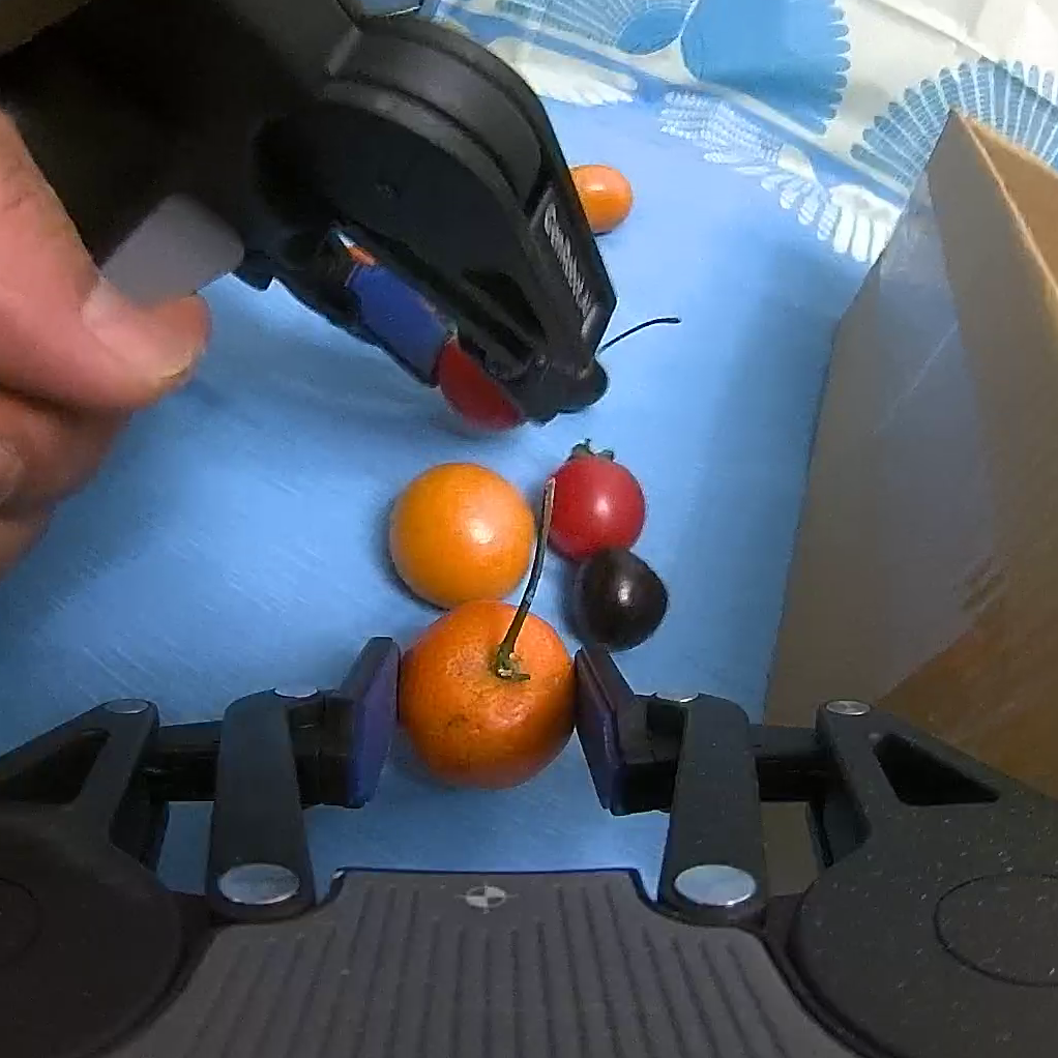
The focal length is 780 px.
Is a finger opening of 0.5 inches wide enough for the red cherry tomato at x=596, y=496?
no
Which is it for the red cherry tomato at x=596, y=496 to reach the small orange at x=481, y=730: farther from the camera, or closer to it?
closer
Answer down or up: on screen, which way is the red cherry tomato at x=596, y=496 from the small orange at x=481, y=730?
up
